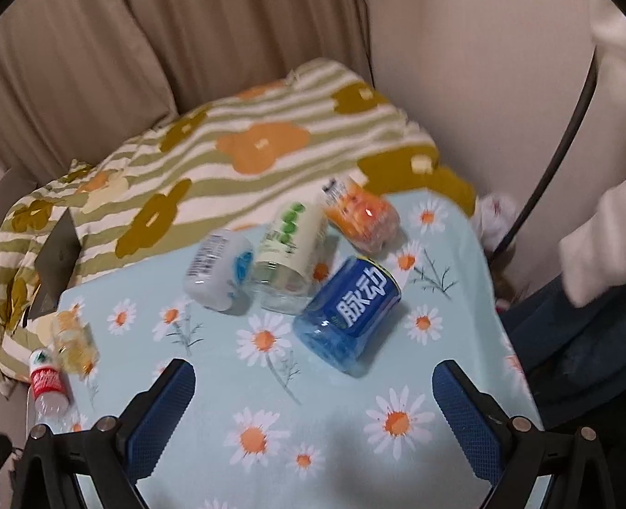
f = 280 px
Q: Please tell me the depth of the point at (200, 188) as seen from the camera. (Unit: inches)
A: 28.2 inches
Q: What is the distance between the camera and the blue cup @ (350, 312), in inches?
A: 8.7 inches
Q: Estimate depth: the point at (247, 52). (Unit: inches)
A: 44.1 inches
